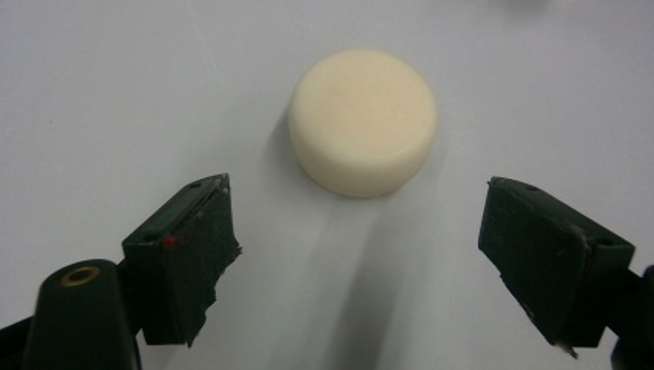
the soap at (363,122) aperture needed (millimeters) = 62
